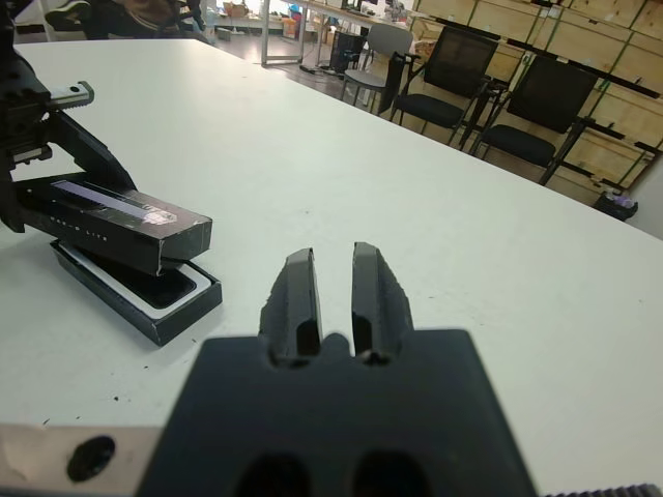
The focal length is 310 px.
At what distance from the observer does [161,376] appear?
177mm

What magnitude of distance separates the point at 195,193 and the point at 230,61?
598 millimetres

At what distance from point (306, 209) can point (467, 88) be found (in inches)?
87.36

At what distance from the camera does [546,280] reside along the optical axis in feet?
1.082

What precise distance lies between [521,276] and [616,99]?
93.50 inches

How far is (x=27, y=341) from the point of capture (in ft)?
0.571

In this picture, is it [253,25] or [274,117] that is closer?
[274,117]

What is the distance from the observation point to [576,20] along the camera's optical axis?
5.891 feet

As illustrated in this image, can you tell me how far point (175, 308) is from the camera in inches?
7.38

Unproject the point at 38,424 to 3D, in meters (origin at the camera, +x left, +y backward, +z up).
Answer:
(0.150, -0.146, -0.078)

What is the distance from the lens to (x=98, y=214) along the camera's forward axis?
0.614 feet

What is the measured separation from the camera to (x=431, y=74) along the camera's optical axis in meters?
2.145

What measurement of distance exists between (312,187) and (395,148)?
0.747 ft

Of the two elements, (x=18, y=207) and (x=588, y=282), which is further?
(x=588, y=282)

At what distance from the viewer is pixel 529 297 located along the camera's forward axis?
0.987 ft

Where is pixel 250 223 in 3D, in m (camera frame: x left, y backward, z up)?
(0.089, -0.297, 0.041)

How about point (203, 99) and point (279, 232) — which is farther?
point (203, 99)

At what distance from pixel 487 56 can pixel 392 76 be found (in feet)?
1.978

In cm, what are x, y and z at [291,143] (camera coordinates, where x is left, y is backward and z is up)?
(7.5, -45.5, 18.1)

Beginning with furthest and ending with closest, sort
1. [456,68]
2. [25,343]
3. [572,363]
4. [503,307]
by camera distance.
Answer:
[456,68], [503,307], [572,363], [25,343]

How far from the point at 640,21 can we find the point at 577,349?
8.279 feet

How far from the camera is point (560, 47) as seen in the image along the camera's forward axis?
1.889m

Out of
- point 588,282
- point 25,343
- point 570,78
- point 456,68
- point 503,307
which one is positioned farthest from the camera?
point 456,68
